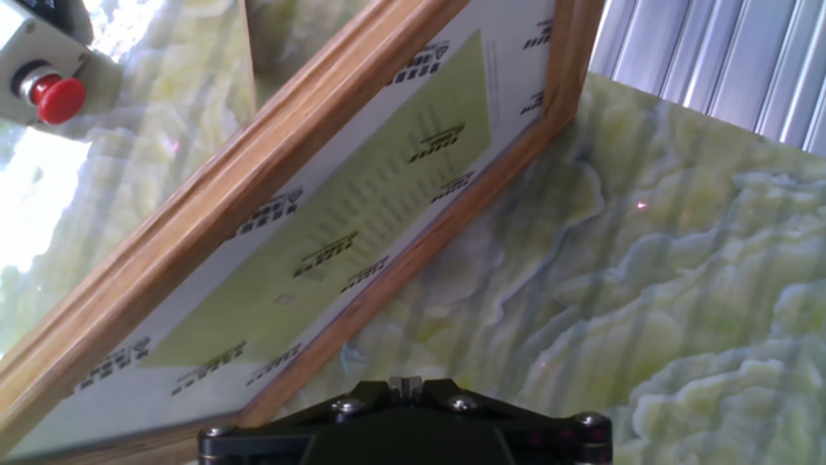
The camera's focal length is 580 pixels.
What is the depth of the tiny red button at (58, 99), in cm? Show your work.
Actual span ≈ 3.1 cm
Edge pixels: (58, 75), (58, 123)
Span in pixels = 123 − 75 = 48 px
Distance from the camera = focal length × actual span ÷ span in pixels = 580 × 3.1 ÷ 48 = 37.5 cm
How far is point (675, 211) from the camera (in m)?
0.439
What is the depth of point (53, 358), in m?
0.175
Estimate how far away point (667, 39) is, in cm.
44.5
